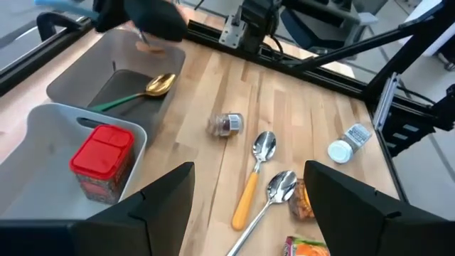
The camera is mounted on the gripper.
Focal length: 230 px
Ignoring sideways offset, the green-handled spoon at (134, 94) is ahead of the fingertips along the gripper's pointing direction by 12.9 inches.
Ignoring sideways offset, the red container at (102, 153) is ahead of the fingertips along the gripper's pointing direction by 5.1 inches.
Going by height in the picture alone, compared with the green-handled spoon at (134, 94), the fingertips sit lower.
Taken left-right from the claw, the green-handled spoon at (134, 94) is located 7.4 inches to the left.
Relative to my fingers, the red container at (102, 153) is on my left.
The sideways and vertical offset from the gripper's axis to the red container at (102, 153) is 5.9 inches to the left and 2.1 inches down.
